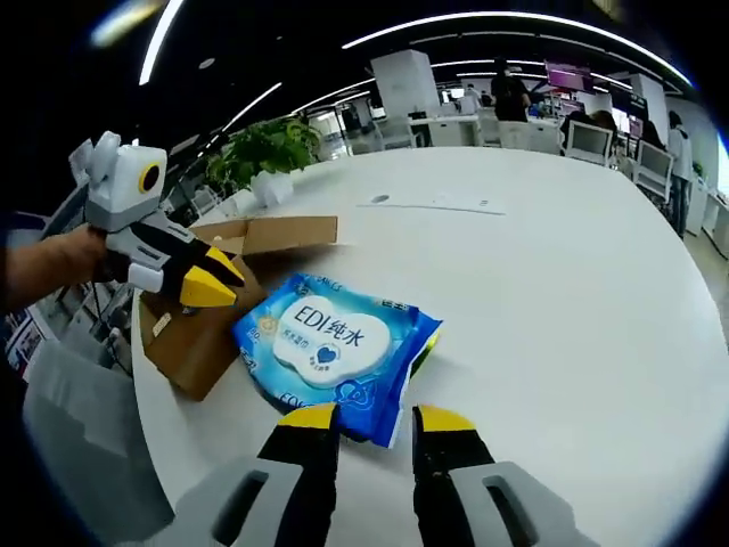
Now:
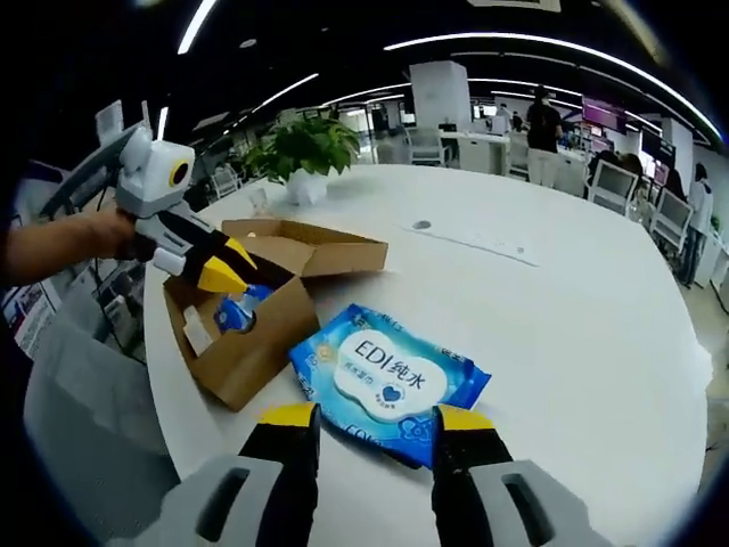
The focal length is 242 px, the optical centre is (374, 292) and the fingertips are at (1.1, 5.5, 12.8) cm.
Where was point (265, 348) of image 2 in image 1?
[214, 328]
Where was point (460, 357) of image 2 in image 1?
[403, 305]
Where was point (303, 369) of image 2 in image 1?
[245, 343]
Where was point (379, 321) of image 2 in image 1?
[320, 286]
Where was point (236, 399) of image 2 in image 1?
[195, 385]
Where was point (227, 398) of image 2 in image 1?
[185, 385]
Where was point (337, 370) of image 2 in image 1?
[276, 340]
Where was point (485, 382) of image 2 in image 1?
[434, 328]
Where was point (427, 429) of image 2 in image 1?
[367, 391]
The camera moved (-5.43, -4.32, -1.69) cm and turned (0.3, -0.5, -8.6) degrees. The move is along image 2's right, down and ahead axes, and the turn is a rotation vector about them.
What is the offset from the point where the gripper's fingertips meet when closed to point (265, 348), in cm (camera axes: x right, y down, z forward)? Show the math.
Match in image 1: (214, 328)
Lens distortion: too large to triangulate
Depth ≈ 23.3 cm
Right of the camera ≈ -11.5 cm
Down from the camera ≈ 5.8 cm
Offset = (right, down, depth) − fingertips = (-11.5, 5.8, 23.3) − (1.1, 5.5, 12.8) = (-12.6, 0.3, 10.5) cm
Between the fingers? no
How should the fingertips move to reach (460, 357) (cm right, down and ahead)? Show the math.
Match in image 1: (403, 305)
Lens distortion: too large to triangulate
Depth ≈ 20.1 cm
Right of the camera ≈ 7.7 cm
Down from the camera ≈ 5.7 cm
Offset = (right, down, depth) − fingertips = (7.7, 5.7, 20.1) − (1.1, 5.5, 12.8) = (6.6, 0.2, 7.3) cm
Between the fingers? no
